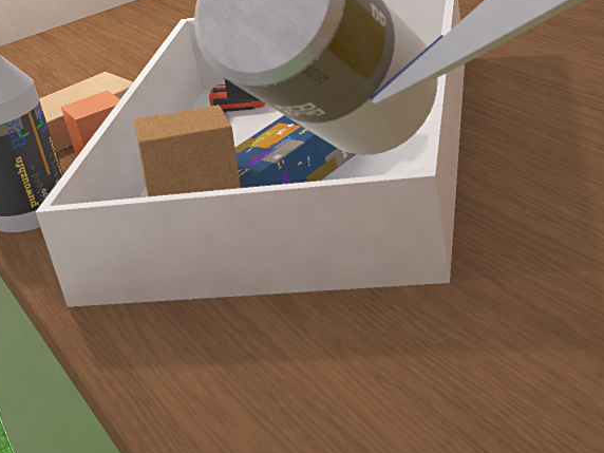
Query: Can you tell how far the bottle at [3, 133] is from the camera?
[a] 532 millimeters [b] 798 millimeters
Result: b
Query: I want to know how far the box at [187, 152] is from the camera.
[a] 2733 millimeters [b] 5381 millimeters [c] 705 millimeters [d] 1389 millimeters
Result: c
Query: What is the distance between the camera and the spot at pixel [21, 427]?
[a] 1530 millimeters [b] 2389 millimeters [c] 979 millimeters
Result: a
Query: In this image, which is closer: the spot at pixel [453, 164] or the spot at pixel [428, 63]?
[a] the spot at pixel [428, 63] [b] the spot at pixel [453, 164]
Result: a
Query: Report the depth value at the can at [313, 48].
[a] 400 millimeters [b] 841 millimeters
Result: a
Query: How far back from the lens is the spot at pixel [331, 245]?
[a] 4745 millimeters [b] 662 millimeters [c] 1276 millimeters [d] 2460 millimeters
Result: b
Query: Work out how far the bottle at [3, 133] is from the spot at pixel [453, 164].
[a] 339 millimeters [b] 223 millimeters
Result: a
